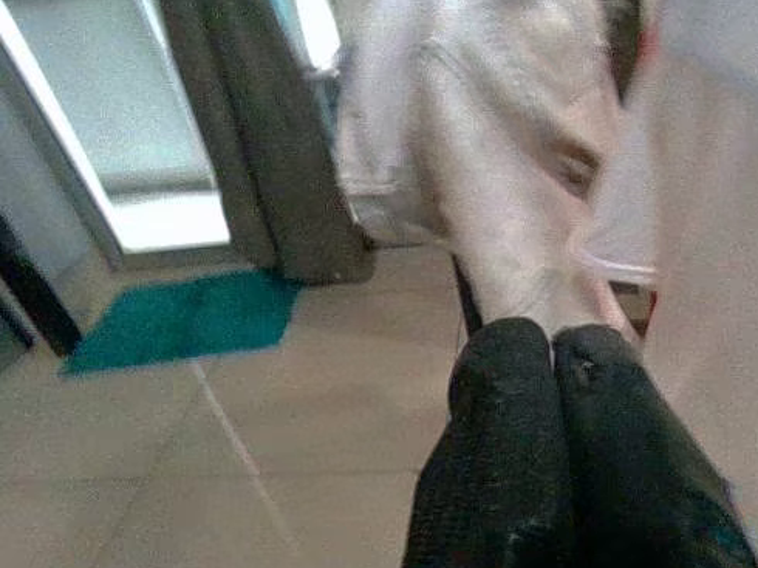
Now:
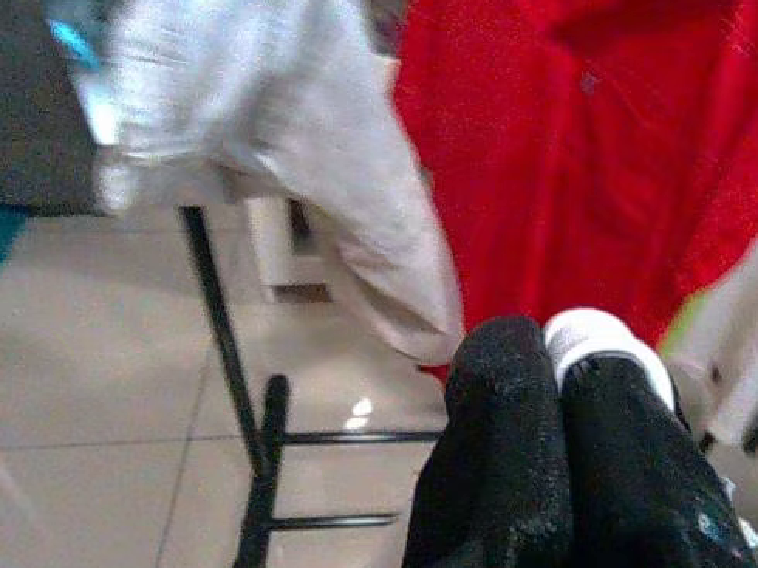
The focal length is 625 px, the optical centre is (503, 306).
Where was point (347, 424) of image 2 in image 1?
hidden
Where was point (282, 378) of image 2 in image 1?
hidden
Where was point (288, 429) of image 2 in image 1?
hidden
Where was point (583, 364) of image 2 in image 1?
on the gripper
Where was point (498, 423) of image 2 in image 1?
on the gripper
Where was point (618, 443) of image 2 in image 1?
on the gripper
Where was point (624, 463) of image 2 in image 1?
on the gripper
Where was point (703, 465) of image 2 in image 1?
on the gripper
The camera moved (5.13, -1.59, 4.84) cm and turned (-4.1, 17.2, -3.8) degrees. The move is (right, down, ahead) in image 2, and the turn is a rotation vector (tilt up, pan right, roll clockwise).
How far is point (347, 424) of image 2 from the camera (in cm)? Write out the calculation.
Match in image 1: hidden, so can't triangulate
Depth by eye ≈ 99.1 cm
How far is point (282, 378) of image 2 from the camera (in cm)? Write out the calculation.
Match in image 1: hidden, so can't triangulate
Depth by eye ≈ 101.9 cm
